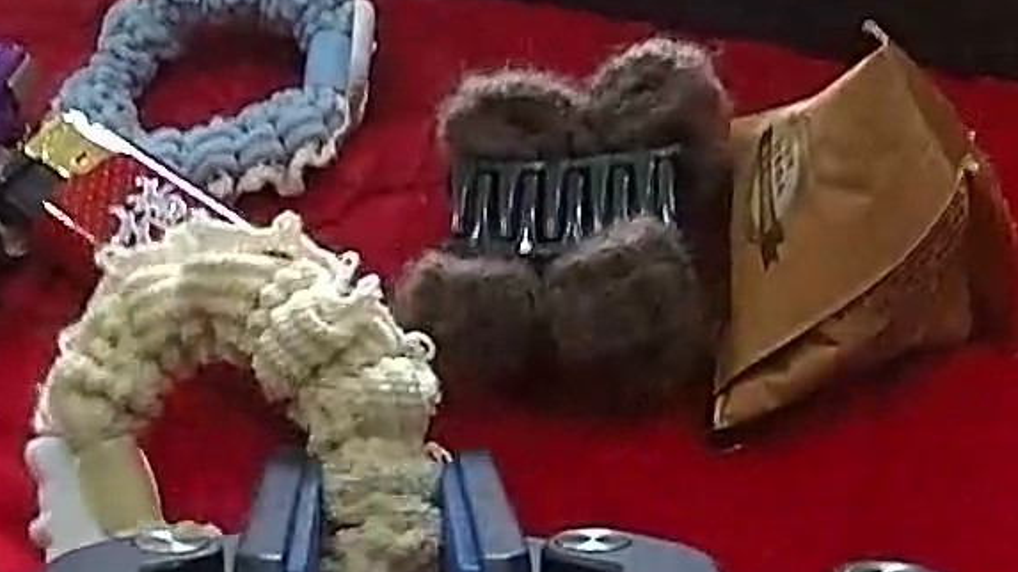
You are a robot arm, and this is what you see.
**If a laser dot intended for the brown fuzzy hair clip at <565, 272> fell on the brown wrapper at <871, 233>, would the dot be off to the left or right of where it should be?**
right

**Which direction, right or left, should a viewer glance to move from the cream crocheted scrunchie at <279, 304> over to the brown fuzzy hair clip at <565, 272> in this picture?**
right

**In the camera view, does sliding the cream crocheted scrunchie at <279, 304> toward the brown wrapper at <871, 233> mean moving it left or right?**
right

